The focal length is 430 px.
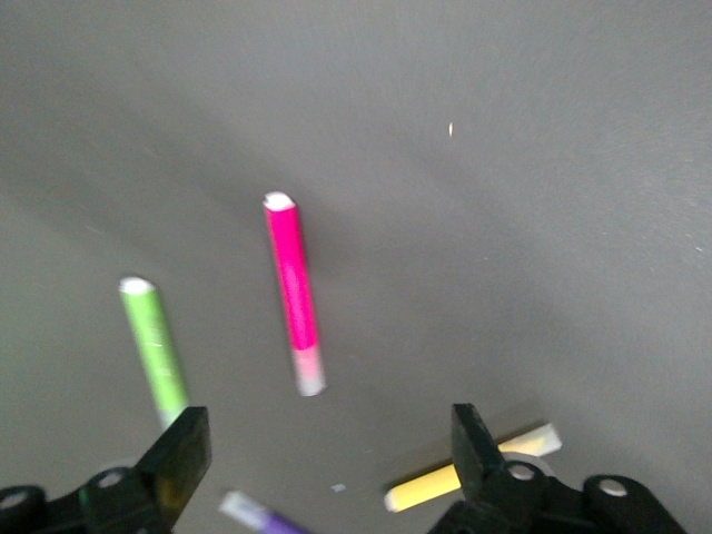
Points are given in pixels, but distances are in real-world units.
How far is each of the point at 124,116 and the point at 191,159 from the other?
0.142 ft

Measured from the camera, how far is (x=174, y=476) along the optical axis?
12.3cm

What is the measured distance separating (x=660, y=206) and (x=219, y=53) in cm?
24.0

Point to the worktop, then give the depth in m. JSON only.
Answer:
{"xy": [534, 200], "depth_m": 0.228}

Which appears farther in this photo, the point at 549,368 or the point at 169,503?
the point at 549,368

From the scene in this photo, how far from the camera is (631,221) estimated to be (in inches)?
8.92

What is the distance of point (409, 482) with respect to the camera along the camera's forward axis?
0.314 meters

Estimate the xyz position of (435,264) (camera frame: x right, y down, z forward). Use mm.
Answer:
(44, -4, 250)

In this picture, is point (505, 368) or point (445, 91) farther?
point (505, 368)

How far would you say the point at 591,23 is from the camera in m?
0.195

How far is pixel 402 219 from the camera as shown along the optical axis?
241 millimetres

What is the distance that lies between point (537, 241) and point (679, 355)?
0.372 feet

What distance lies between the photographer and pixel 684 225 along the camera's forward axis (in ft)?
0.734

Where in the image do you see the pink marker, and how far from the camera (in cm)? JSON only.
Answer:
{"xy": [295, 292], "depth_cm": 25.6}

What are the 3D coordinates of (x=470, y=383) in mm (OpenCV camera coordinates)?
(71, 72, 278)

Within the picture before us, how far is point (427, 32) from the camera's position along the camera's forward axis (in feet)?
0.670

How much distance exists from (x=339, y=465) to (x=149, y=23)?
304 millimetres

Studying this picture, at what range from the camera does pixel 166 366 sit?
11.48 inches

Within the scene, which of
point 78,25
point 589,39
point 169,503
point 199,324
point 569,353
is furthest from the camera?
point 199,324
